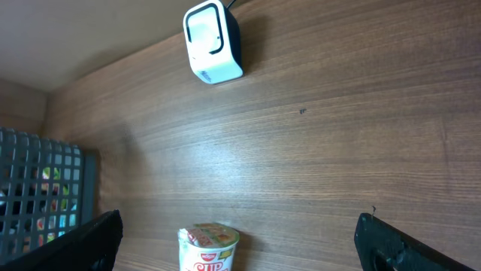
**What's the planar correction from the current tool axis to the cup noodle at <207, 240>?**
Shift 1.9in left and 8.9in down.

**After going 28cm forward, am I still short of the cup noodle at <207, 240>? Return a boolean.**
False

